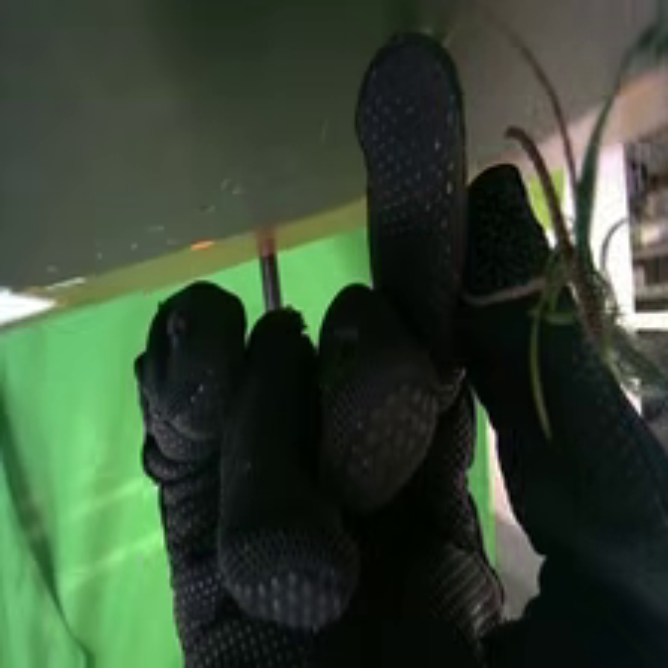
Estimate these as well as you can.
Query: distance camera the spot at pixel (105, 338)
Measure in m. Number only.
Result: 1.088
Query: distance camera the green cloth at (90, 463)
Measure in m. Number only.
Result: 1.081
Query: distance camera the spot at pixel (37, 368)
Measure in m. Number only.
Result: 1.039
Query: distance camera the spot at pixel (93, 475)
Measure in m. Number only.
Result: 1.085
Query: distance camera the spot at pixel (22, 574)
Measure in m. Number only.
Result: 1.030
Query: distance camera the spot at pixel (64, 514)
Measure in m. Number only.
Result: 1.062
